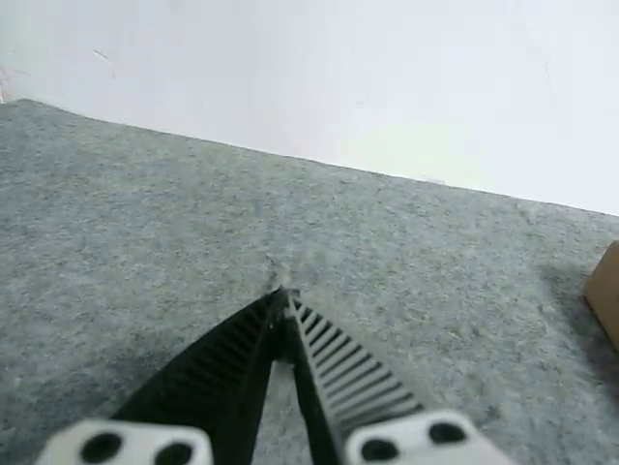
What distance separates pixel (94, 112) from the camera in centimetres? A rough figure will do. about 51 centimeters
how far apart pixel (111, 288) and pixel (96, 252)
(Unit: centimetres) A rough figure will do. about 4 centimeters
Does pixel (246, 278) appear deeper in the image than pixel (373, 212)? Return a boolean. false
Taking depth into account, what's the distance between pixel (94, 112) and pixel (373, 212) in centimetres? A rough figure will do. about 35 centimeters
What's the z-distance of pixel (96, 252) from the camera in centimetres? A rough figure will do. about 32 centimeters
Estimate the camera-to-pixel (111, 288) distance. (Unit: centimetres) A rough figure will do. about 29 centimeters
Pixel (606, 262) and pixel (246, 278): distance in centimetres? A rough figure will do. about 25 centimeters
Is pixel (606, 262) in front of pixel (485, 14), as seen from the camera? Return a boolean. true
